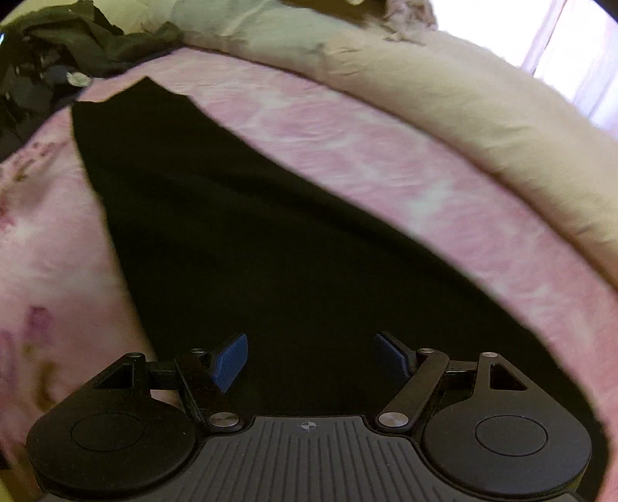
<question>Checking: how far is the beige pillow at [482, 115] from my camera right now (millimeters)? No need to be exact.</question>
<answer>It's 353 millimetres away.</answer>
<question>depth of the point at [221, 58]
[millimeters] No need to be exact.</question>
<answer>That's 537 millimetres.</answer>
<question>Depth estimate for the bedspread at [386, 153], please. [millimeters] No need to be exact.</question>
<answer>It's about 387 millimetres away.</answer>
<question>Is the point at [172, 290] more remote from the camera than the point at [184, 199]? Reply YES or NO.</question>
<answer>NO</answer>
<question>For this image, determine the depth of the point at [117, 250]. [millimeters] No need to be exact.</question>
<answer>Looks like 252 millimetres.</answer>
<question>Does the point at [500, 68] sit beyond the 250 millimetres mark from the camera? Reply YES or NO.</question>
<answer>YES</answer>
